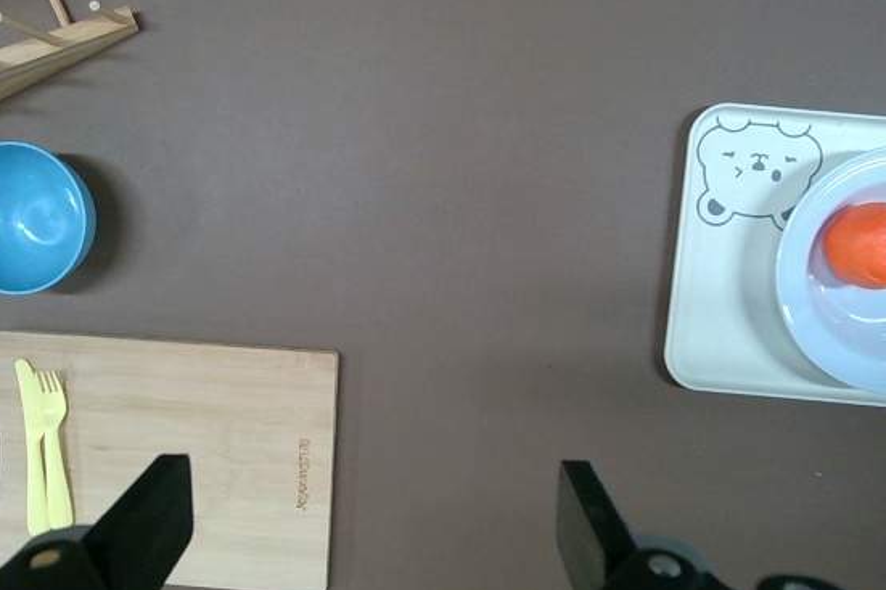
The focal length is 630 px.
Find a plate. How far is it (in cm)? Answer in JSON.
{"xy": [862, 333], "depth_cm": 57.9}
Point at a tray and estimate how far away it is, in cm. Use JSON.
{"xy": [729, 341], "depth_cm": 58.3}
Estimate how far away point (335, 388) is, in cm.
58.6
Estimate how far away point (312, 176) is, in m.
0.59
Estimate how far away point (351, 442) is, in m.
0.60
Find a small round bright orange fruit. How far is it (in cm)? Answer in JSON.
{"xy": [872, 240], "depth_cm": 52.3}
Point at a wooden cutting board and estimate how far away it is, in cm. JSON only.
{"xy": [251, 412], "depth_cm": 58.8}
